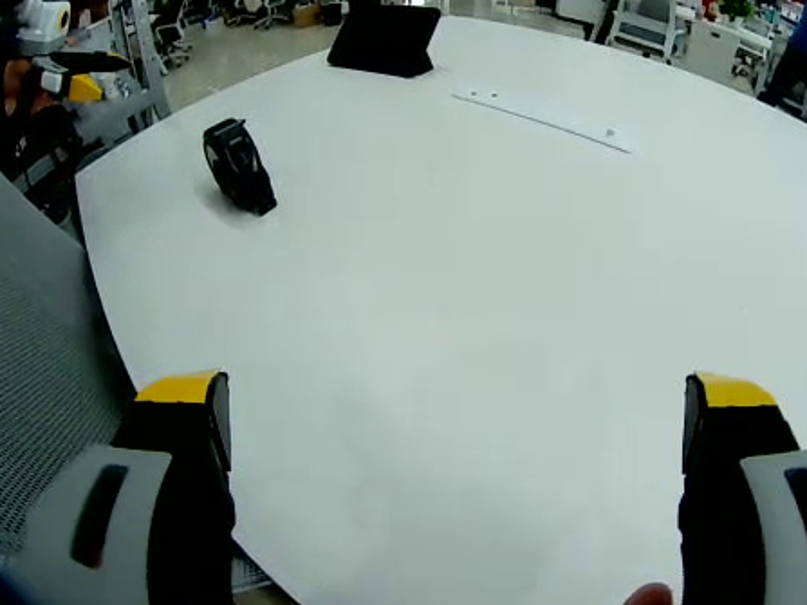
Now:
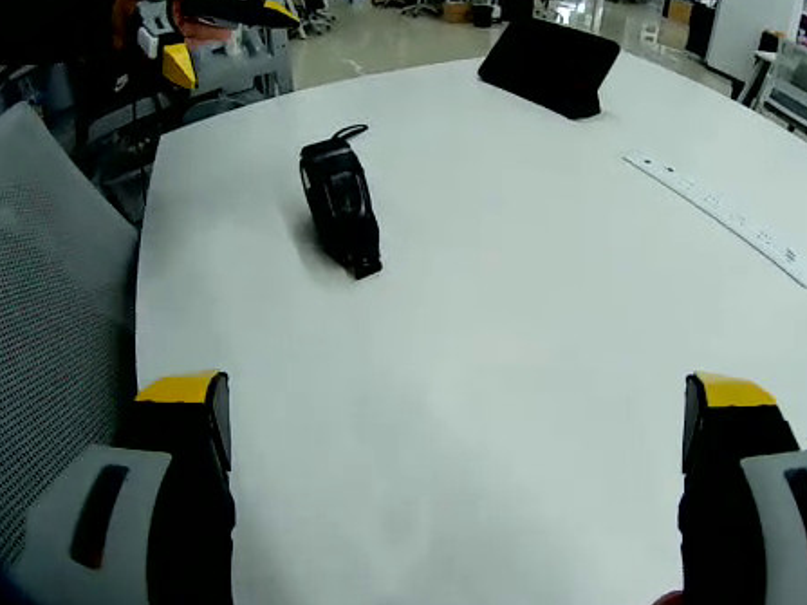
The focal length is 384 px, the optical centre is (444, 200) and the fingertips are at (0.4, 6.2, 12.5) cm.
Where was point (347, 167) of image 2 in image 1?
[239, 133]
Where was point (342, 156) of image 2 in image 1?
[234, 127]
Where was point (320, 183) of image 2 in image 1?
[222, 150]
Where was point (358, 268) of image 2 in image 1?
[260, 208]
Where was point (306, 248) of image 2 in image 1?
[219, 208]
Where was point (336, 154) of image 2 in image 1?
[230, 127]
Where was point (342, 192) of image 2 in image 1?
[239, 151]
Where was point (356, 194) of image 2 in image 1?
[248, 151]
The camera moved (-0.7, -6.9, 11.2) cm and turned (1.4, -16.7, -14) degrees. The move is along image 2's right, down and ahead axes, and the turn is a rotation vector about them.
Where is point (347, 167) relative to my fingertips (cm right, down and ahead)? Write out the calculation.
In image 1: (239, 133)
Lens distortion: too large to triangulate
Depth ~ 28.3 cm
Right of the camera ~ -7.4 cm
Down from the camera ~ -2.5 cm
From the fingertips = (right, down, depth) - fingertips = (-7.4, -2.5, 28.3) - (0.4, 6.2, 12.5) = (-7.8, -8.7, 15.8) cm
If I closed now, would that point be between the fingertips? no
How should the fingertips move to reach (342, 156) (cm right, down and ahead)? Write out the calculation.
In image 1: (234, 127)
Lens distortion: too large to triangulate
Depth ~ 28.7 cm
Right of the camera ~ -7.9 cm
Down from the camera ~ -3.4 cm
From the fingertips = (right, down, depth) - fingertips = (-7.9, -3.4, 28.7) - (0.4, 6.2, 12.5) = (-8.3, -9.6, 16.2) cm
If I closed now, would that point be between the fingertips? no
